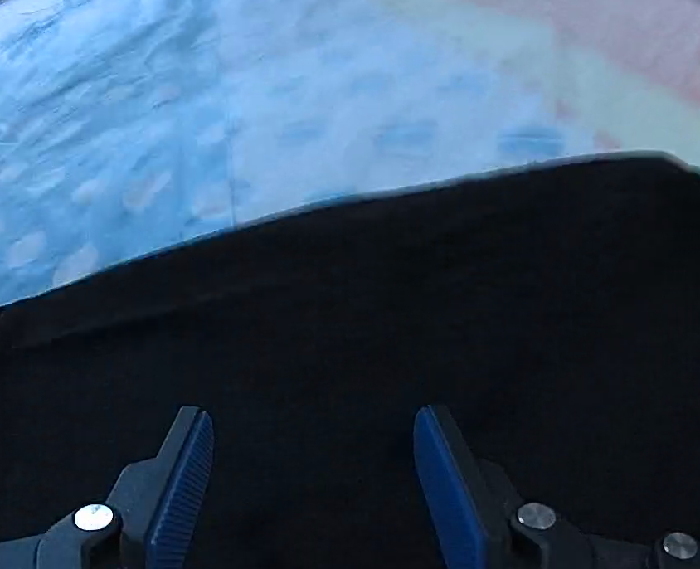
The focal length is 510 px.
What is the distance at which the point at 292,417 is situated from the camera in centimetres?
14.3

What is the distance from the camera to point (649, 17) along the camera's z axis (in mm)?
303

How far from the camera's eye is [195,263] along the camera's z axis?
182 millimetres

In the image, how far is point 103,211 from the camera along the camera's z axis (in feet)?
0.861

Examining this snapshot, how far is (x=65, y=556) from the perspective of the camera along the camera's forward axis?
6.2 centimetres

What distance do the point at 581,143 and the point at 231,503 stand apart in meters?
0.186

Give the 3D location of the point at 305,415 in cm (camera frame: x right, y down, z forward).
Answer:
(-1.2, 3.8, 14.2)

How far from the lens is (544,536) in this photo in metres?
0.068

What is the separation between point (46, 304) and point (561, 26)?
1.177ft

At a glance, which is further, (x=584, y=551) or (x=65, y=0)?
(x=65, y=0)

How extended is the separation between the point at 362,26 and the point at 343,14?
0.047 metres

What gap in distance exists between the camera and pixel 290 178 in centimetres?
22.6

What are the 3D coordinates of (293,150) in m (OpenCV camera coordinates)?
(-0.027, -0.066, 0.243)

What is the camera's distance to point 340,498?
4.95 inches

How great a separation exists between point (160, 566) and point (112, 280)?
14.5 cm

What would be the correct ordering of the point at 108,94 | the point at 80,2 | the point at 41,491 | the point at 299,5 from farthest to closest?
1. the point at 80,2
2. the point at 299,5
3. the point at 108,94
4. the point at 41,491

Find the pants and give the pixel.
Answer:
(387, 296)

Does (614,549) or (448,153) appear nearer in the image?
(614,549)
